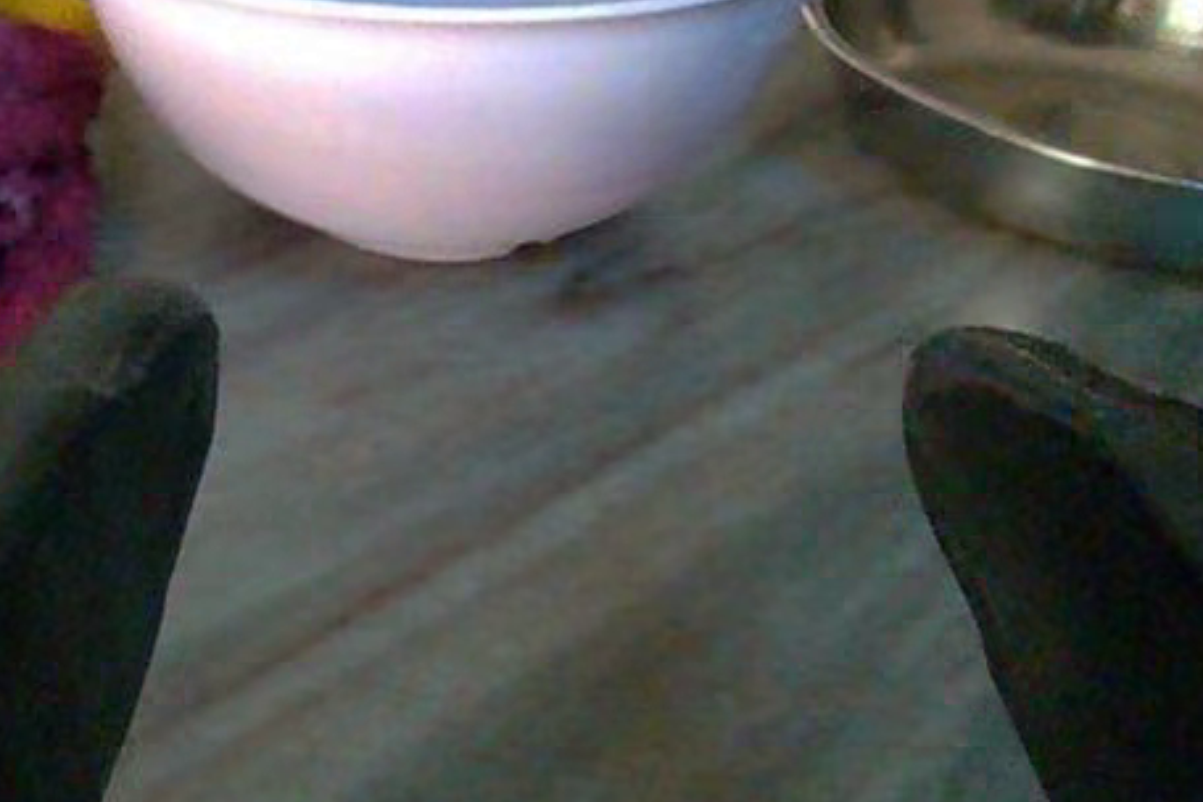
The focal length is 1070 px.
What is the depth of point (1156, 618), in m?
0.069
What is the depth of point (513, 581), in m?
0.135
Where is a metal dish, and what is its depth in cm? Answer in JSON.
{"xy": [1122, 109], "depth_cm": 27.2}
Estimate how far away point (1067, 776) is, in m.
0.078
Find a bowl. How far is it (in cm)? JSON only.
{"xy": [441, 38], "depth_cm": 15.5}
